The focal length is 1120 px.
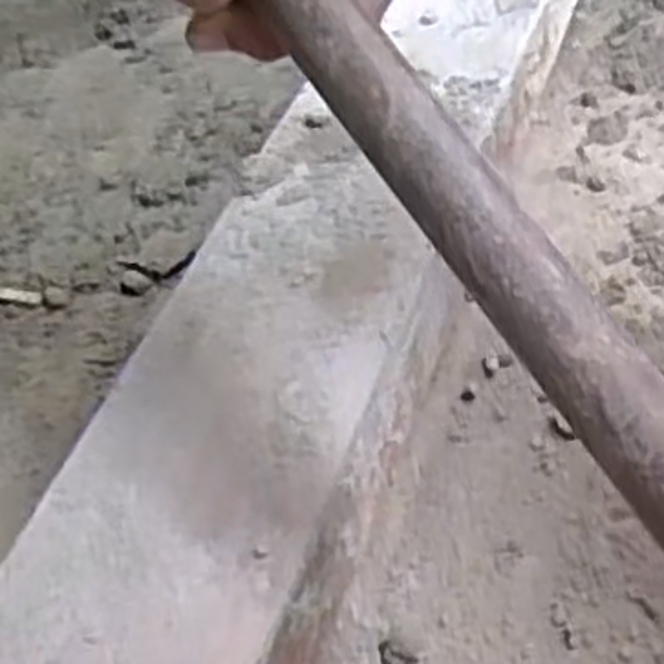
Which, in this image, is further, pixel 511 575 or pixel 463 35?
pixel 463 35

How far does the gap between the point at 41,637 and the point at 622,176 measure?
0.438m

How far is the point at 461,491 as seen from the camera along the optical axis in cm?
56.1

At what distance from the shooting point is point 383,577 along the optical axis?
0.540 m

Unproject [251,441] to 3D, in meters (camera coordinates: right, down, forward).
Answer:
(-0.032, 0.045, 0.486)

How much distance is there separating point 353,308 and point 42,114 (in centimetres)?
43.1

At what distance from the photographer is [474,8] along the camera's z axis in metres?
0.674

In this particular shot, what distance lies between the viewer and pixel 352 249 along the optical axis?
0.547 meters

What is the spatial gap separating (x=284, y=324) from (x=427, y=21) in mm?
249

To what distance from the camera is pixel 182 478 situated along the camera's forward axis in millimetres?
482

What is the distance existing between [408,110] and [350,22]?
3.8cm

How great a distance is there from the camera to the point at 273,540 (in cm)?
45.0

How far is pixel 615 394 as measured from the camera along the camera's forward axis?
300 millimetres

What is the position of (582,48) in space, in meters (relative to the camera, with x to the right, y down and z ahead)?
(0.181, -0.206, 0.788)

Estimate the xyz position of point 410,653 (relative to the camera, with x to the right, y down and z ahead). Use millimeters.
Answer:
(36, 142, 509)

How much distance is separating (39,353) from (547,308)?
436 mm

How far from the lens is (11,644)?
17.64 inches

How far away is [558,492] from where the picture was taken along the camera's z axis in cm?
54.9

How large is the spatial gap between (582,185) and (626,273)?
84 mm
